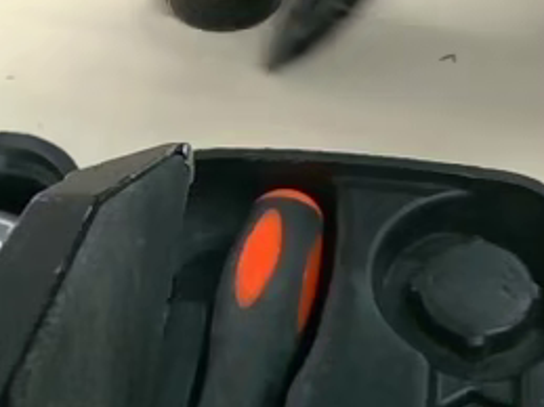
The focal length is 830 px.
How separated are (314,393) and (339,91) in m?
0.137

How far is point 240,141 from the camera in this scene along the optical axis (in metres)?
0.297

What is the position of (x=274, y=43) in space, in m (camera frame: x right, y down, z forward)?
(0.001, -0.064, 0.328)

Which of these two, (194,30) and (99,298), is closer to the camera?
(99,298)

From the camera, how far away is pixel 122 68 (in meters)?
0.319

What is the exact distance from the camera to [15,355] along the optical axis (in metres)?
0.066

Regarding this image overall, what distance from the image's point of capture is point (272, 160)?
0.254 m

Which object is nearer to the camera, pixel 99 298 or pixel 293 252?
pixel 99 298

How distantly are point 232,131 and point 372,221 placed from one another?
8.0cm

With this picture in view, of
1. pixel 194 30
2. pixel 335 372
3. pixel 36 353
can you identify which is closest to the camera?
pixel 36 353

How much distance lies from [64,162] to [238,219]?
0.181ft

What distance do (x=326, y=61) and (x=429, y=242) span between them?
0.109 metres

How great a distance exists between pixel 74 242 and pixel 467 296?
169 millimetres

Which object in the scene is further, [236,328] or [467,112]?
[467,112]

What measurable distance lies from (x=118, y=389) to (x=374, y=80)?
0.248 m

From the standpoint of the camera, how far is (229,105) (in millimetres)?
308

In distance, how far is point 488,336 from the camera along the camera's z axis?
22.0 cm

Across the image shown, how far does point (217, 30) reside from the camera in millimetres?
335

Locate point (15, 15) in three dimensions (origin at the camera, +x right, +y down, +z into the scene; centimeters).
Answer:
(-10.1, -7.5, 34.3)

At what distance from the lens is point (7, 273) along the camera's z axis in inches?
2.90

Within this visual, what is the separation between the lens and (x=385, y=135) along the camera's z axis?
0.969 ft

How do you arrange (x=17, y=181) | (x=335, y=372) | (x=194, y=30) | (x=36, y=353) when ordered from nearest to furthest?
(x=36, y=353), (x=335, y=372), (x=17, y=181), (x=194, y=30)

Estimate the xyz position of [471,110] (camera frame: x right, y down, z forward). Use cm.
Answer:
(7.4, -3.5, 30.1)
